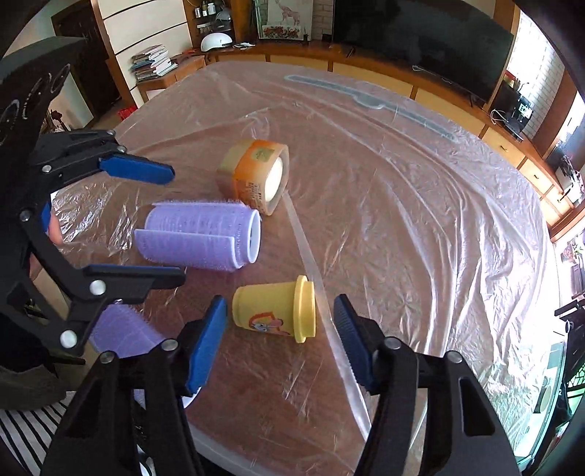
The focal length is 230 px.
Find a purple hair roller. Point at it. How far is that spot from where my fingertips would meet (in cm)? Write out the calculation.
Where the fingertips would meet: pixel (283, 309), depth ≈ 12.9 cm
Purple hair roller: pixel (201, 236), depth ≈ 11.5 cm
Ahead = object depth - fingertip depth = 11.5 - 12.9 = -1.4 cm
Right of the fingertips ≈ -4.4 cm
Down from the fingertips ≈ -4.2 cm
Total distance = √(ahead² + right² + down²) = √((-1.4)² + (-4.4)² + (-4.2)²) = 6.2 cm
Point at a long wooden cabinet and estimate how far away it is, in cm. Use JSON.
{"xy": [402, 80], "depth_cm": 98.3}
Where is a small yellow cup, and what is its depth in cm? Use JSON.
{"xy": [274, 309], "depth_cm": 10.7}
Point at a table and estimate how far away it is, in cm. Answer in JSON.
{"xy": [420, 190], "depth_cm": 17.1}
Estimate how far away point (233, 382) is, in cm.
11.4
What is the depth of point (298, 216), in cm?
16.1
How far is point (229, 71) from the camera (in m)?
0.30
